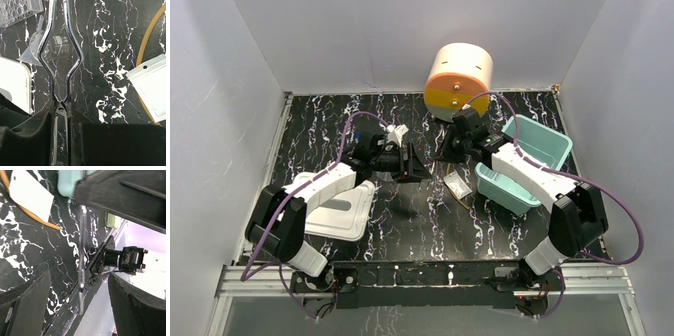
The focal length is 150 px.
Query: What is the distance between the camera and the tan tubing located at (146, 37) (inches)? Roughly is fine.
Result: 9 inches
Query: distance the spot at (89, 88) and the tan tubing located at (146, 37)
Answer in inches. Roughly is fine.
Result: 5 inches
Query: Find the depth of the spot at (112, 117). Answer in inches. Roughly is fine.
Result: 12 inches
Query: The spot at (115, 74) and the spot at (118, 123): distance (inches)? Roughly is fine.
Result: 4 inches
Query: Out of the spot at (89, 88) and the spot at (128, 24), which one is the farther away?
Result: The spot at (89, 88)
